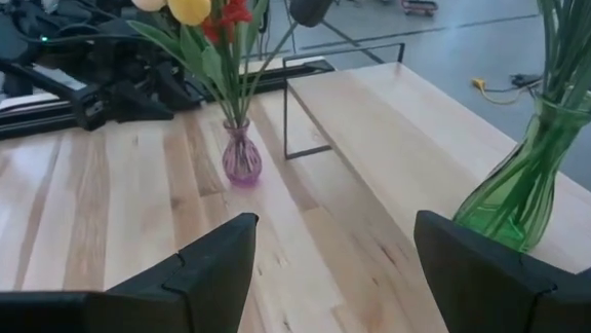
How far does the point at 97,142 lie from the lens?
0.629m

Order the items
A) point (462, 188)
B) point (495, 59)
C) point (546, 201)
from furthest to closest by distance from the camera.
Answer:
point (495, 59), point (462, 188), point (546, 201)

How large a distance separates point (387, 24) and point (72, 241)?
389.0 centimetres

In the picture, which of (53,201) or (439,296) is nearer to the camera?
(439,296)

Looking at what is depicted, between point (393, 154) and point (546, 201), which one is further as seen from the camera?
point (393, 154)

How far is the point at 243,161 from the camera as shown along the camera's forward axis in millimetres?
503

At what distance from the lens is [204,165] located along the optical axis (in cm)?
57.4

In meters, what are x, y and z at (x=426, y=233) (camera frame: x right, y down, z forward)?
(0.039, 0.020, 0.098)

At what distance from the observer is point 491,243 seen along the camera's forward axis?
0.259 feet

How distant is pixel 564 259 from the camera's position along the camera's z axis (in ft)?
0.828

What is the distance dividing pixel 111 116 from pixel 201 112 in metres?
0.263

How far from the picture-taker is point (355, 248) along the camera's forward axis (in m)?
0.441

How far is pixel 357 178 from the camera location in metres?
0.338

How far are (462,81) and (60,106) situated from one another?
9.233 feet

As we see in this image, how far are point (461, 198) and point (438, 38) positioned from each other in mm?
3706

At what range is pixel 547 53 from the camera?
19.1 cm

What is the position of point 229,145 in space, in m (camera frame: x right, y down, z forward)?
(-0.098, -0.031, 0.500)

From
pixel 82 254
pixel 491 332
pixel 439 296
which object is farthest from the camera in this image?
pixel 82 254

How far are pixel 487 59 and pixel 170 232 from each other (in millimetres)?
3421

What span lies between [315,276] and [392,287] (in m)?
0.093

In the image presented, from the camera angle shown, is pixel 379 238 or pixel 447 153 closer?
pixel 447 153

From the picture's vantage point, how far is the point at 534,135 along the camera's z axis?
21.1 cm

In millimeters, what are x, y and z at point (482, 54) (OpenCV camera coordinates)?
(1798, -1069, 3120)
